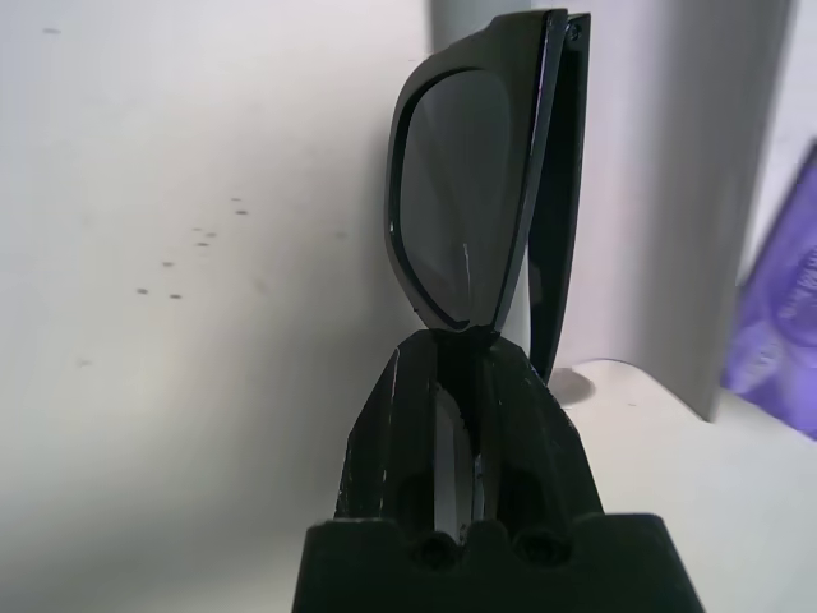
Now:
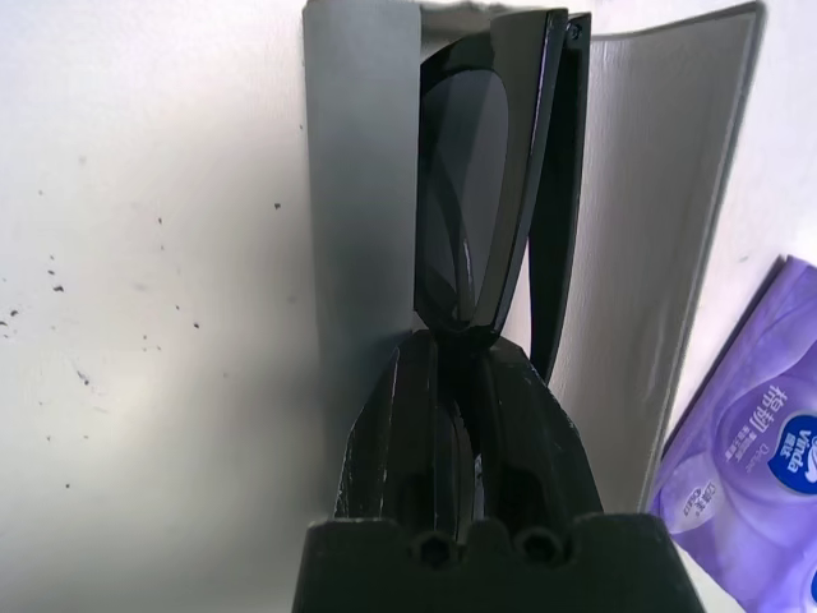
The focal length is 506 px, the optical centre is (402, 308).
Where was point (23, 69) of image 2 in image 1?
[220, 47]
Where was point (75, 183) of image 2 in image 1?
[256, 132]
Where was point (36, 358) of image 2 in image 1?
[233, 276]
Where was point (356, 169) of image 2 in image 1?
hidden
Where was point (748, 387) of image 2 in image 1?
[797, 255]
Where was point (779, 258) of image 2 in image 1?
[812, 139]
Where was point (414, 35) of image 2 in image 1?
out of view
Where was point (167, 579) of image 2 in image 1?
[331, 459]
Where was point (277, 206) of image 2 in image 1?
hidden
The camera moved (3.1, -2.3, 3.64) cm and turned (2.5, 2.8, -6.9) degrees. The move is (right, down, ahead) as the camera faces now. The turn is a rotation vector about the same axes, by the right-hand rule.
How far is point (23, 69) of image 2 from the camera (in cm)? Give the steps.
Same point in image 1: (220, 47)
Lens distortion: small
Without the rotation = (220, 47) rotated by (-2.5, -2.8, 6.9) degrees = (228, 49)
Shift in x = 228 - 23 = 205 px
Pixels from centre = 228 - 402 = -174 px
Depth = (focal length * move right - pixels from centre * move ahead) / shift = (506 * 3.1 - (-174) * 3.64) / 205 = (1568.6 - (-633.36)) / 205 = 2201.96 / 205 = 10.7 cm
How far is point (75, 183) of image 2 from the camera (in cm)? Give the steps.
Same point in image 1: (256, 132)
Lens distortion: small
Without the rotation = (256, 132) rotated by (-2.5, -2.8, 6.9) degrees = (252, 136)
Shift in x = 252 - 75 = 177 px
Pixels from centre = 252 - 402 = -150 px
Depth = (focal length * move right - pixels from centre * move ahead) / shift = (506 * 3.1 - (-150) * 3.64) / 177 = (1568.6 - (-546)) / 177 = 2114.6 / 177 = 11.9 cm
